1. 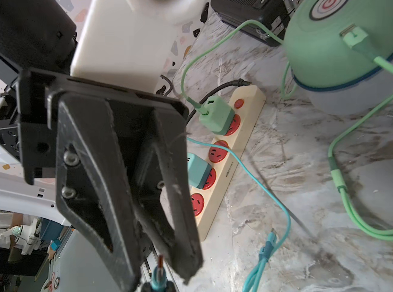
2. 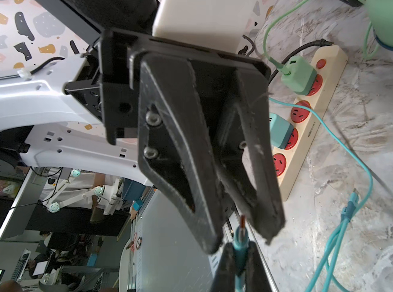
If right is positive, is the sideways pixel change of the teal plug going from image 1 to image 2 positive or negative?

positive

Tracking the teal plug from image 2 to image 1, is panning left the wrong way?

no

